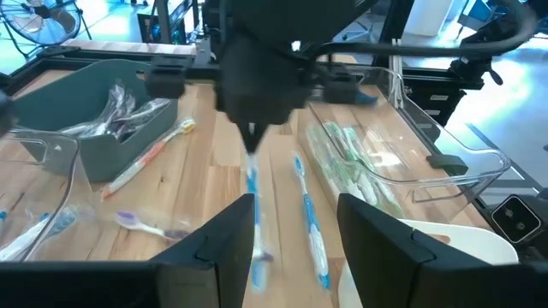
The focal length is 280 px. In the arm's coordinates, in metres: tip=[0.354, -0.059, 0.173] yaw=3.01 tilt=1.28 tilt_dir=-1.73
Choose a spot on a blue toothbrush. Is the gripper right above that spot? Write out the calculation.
Blue toothbrush: at (252, 181)
Spot straight below the gripper: below the image
Offset right in the image: about -0.030 m
Offset up in the image: about 0.206 m
Image right, in the arm's axes = (cos(yaw), sin(yaw)) = (cos(3.01), sin(3.01)) = (-0.991, 0.131)
Image up, in the arm's axes = (-sin(yaw), cos(yaw)) = (-0.131, -0.991)
Move = offset right * image right + offset up * image up = -0.030 * (-0.991, 0.131) + 0.206 * (-0.131, -0.991) = (0.003, -0.208) m
New position = tip + move = (0.354, -0.059) + (0.003, -0.208) = (0.357, -0.267) m
Distance to move = sqrt(0.003^2 + (-0.208)^2) = 0.208 m
Lined up (within 0.02 m)? 0.208 >= 0.02, so no
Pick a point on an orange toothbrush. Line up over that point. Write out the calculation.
Orange toothbrush: at (150, 156)
Spot straight below the gripper: below the image
Offset right in the image: about -0.177 m
Offset up in the image: about 0.239 m
Image right, in the arm's axes = (cos(yaw), sin(yaw)) = (cos(3.01), sin(3.01)) = (-0.991, 0.131)
Image up, in the arm's axes = (-sin(yaw), cos(yaw)) = (-0.131, -0.991)
Move = offset right * image right + offset up * image up = -0.177 * (-0.991, 0.131) + 0.239 * (-0.131, -0.991) = (0.144, -0.260) m
New position = tip + move = (0.354, -0.059) + (0.144, -0.260) = (0.498, -0.319) m
Distance to move = sqrt(0.144^2 + (-0.260)^2) = 0.297 m
Lined up to begin with (within 0.02 m)? 0.297 >= 0.02, so no
